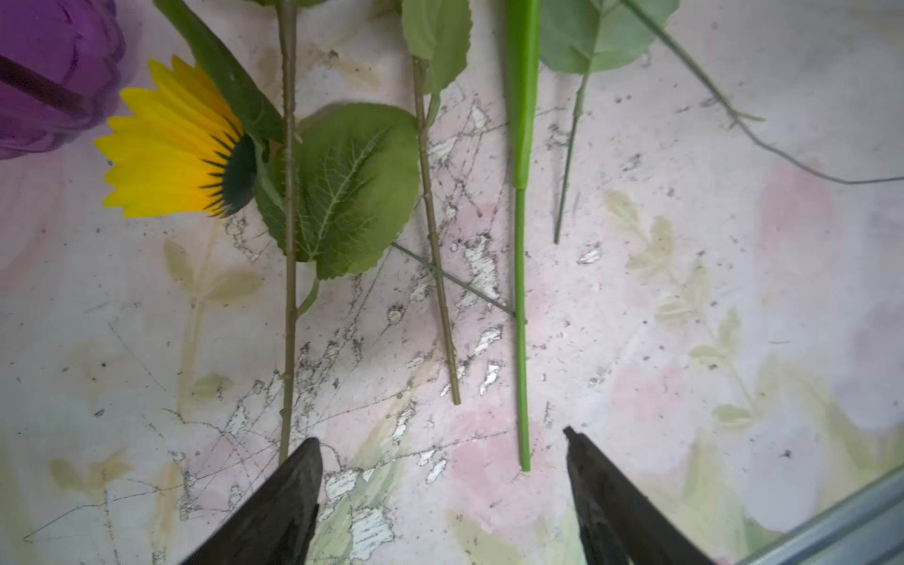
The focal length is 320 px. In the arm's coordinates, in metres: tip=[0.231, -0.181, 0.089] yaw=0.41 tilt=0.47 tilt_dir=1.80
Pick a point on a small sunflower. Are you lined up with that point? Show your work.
Small sunflower: at (180, 149)
Spot straight below the gripper: (433, 372)
Offset right in the picture ≈ -0.093 m
Offset up in the picture ≈ 0.093 m
Picture right, in the arm's axes = (cos(yaw), sin(yaw)) = (cos(0.41), sin(0.41)) = (0.917, 0.399)
Picture up, in the arm's axes = (-sin(yaw), cos(yaw)) = (-0.399, 0.917)
Move = offset right * picture right + offset up * picture up = -0.093 * (0.917, 0.399) + 0.093 * (-0.399, 0.917) = (-0.122, 0.048) m
Goal = tip + move = (0.231, -0.181) + (-0.122, 0.048) = (0.109, -0.133) m
Distance to move = sqrt((-0.122)^2 + 0.048^2) = 0.131 m
Lined up (within 0.02 m)? 0.131 >= 0.02, so no
